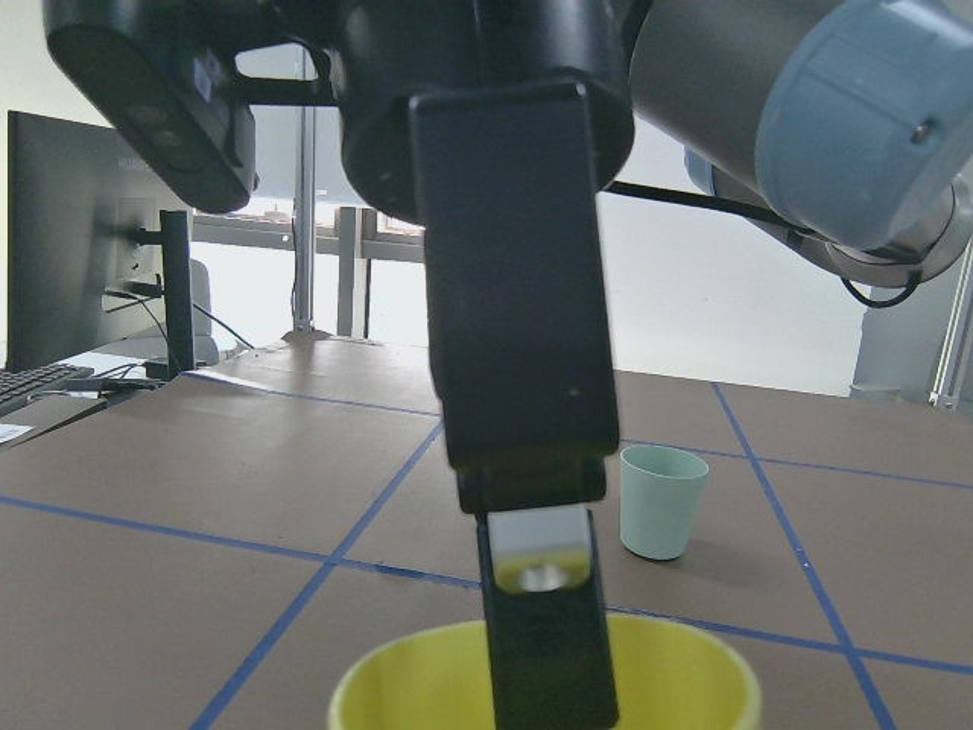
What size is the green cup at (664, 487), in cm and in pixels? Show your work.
True span ≈ 10.0 cm
Opposite edges: (664, 447), (664, 558)
Span in pixels = 558 - 447 = 111 px
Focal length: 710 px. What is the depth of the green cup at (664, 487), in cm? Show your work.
Depth = focal length × true span / span in pixels = 710 × 10.0 / 111 = 64.0 cm
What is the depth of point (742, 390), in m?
1.250
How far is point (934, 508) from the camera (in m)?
0.795
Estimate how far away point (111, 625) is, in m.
0.474
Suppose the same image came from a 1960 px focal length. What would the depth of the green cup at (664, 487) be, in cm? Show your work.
Depth = focal length × true span / span in pixels = 1960 × 10.0 / 111 = 176.6 cm
